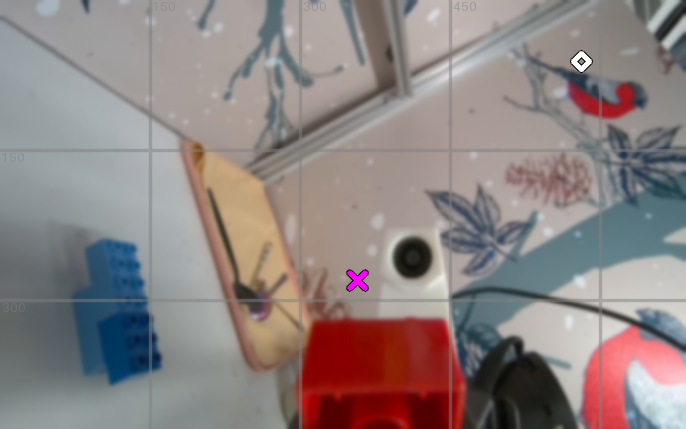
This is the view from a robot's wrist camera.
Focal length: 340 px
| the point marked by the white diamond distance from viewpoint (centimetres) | 70.8 |
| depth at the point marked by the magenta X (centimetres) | 74.8 |
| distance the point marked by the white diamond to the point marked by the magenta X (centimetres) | 66.8 |
